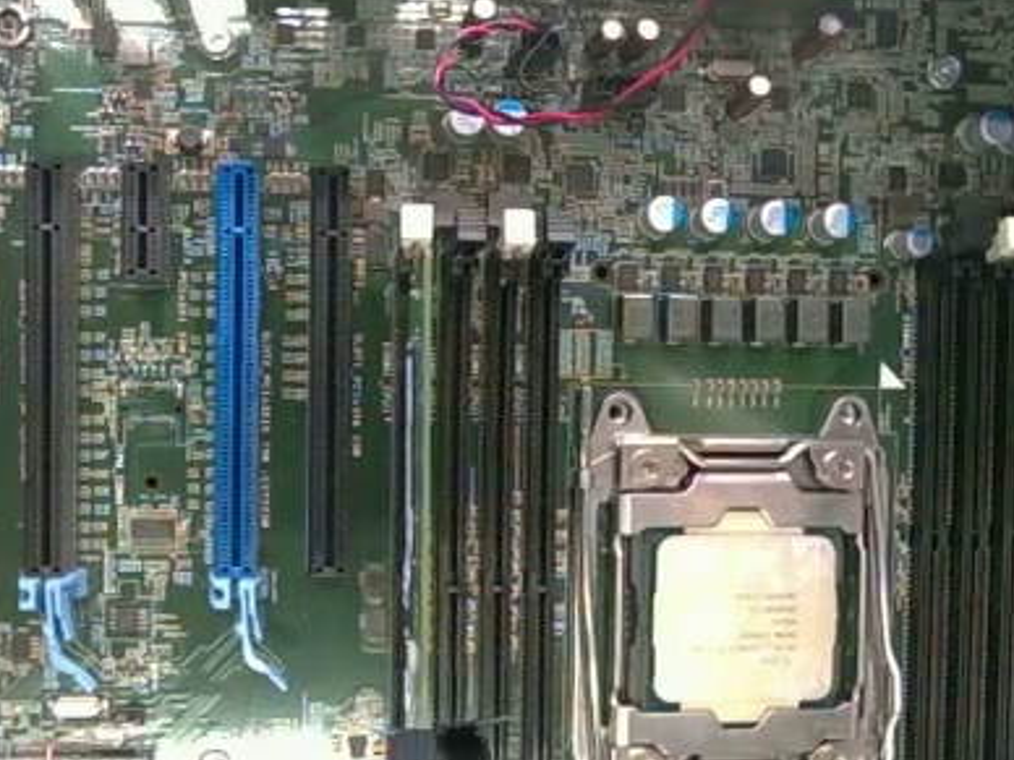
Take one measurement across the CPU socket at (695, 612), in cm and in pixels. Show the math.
Real size ≈ 7.7 cm
Edge pixels: (576, 612), (889, 612)
Apparent size = 889 - 576 = 313 px
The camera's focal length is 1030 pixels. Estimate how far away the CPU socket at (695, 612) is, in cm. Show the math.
Depth = focal length * real size / apparent size = 1030 * 7.7 / 313 = 25.3 cm
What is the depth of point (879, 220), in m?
0.24
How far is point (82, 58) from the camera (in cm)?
22.9
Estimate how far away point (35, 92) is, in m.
0.23
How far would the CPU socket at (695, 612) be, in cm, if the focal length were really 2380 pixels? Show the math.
Depth = focal length * real size / apparent size = 2380 * 7.7 / 313 = 58.5 cm
